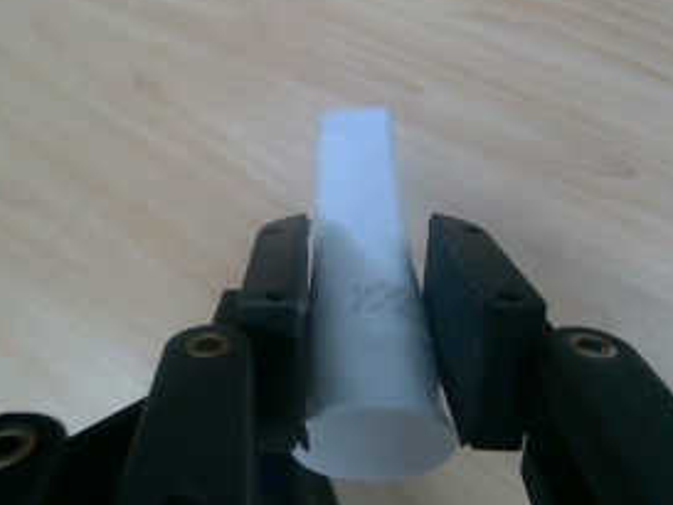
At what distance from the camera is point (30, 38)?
1.009ft

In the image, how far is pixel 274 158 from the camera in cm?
25.7

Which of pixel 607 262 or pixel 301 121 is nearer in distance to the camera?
pixel 607 262

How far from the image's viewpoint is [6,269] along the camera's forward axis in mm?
262

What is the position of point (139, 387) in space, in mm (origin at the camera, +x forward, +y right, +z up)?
(233, -87, -59)

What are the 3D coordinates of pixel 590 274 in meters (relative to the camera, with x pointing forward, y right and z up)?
(0.218, 0.101, -0.009)

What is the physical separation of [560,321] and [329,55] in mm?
166

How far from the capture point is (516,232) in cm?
22.8

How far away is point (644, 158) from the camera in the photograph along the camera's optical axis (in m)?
0.229

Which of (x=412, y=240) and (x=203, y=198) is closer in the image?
(x=412, y=240)

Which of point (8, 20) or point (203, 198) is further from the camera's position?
point (8, 20)

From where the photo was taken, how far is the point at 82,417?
233mm

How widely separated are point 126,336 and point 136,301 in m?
0.016

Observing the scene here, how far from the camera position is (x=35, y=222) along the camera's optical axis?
0.268m

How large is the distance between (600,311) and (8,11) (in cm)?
36.7

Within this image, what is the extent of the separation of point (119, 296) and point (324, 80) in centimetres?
14.5

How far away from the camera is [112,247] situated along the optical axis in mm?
256

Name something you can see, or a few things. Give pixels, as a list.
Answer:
- small white plastic tube (366, 301)
